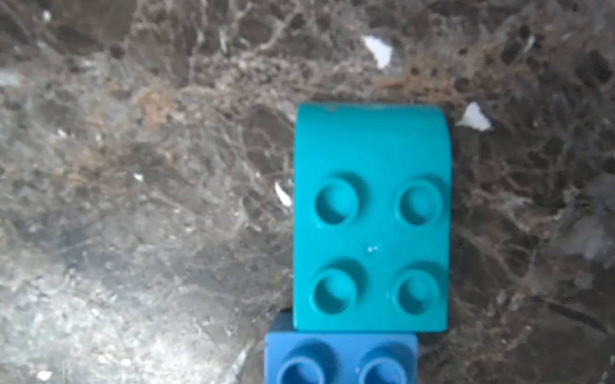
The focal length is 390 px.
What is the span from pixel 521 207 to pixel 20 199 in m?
0.124

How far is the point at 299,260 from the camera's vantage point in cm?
7.7

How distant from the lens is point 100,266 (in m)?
0.098

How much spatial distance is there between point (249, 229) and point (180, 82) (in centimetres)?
3.7

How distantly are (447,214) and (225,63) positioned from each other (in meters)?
0.063

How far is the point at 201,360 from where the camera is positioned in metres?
0.095

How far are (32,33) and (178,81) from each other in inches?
1.39

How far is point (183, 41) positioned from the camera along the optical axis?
102 millimetres

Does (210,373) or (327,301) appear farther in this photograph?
(210,373)

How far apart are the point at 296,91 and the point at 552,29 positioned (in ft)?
0.214

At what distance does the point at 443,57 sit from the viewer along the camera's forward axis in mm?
100

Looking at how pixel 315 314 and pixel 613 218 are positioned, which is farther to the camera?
pixel 613 218

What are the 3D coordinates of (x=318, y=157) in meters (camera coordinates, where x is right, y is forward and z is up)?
(0.002, 0.080, 0.006)

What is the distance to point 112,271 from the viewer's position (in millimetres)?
98

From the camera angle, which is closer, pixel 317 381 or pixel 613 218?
pixel 317 381

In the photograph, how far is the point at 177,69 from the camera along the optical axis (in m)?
0.101

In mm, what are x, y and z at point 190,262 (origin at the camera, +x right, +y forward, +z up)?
(-29, 97, -17)

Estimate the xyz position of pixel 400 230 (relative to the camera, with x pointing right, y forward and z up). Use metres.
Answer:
(0.019, 0.076, -0.008)

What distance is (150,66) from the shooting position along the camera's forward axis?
0.333ft

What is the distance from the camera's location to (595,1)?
3.92 inches

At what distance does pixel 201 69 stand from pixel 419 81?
53 mm
